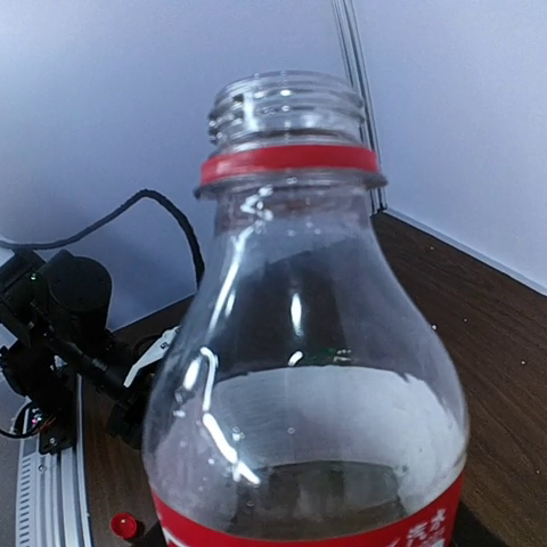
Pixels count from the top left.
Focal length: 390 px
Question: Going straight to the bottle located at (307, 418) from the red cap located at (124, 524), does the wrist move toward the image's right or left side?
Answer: right

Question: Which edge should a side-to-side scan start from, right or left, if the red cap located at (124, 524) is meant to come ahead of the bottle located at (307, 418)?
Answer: left

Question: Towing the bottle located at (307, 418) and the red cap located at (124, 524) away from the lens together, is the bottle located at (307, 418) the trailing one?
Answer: yes

